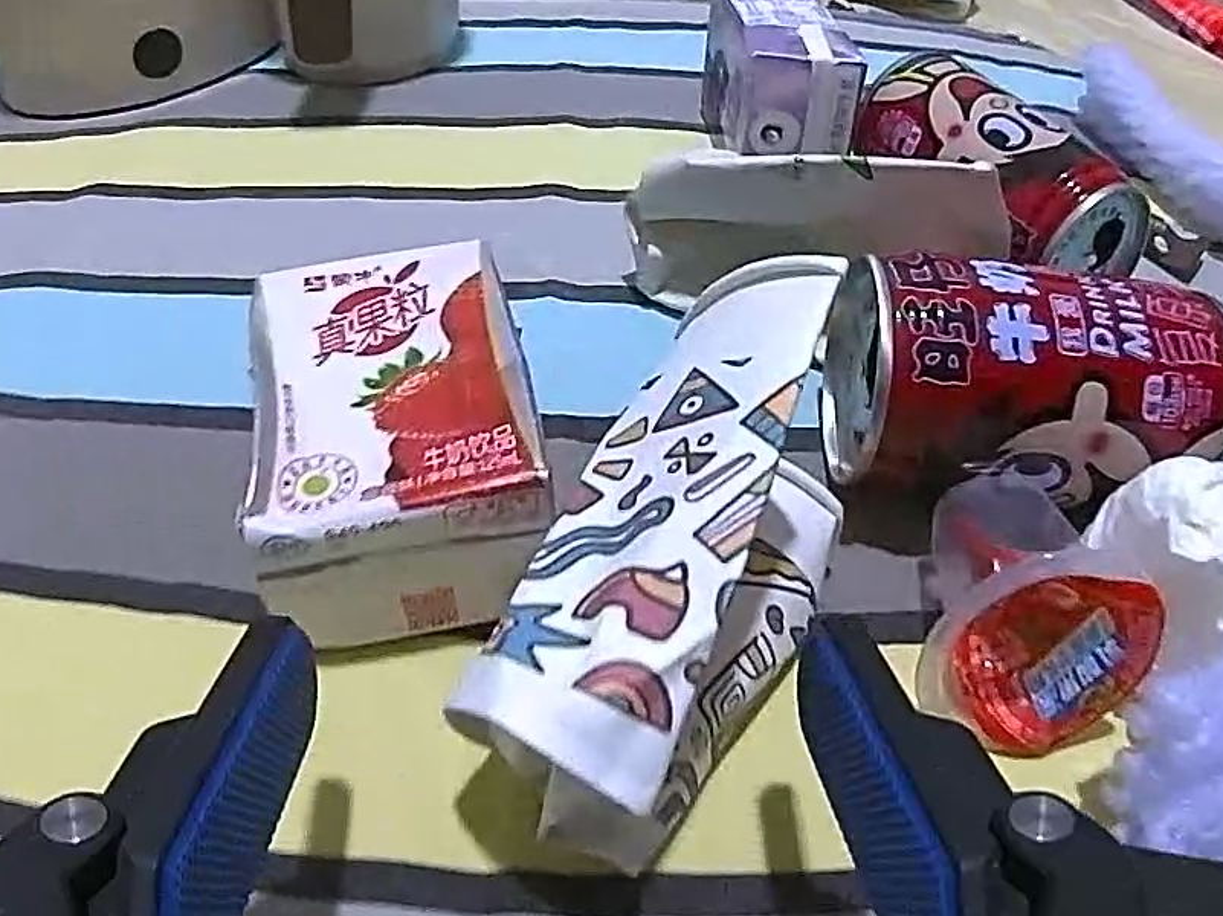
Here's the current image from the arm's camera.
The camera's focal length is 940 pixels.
Say the depth of the small milk carton at (399, 512). Reply in plain English.
=> 14.4 cm.
Before I do anything, I need to know how wide the small milk carton at (399, 512) is. Reply in plain English.
=> Maybe 4.8 cm.
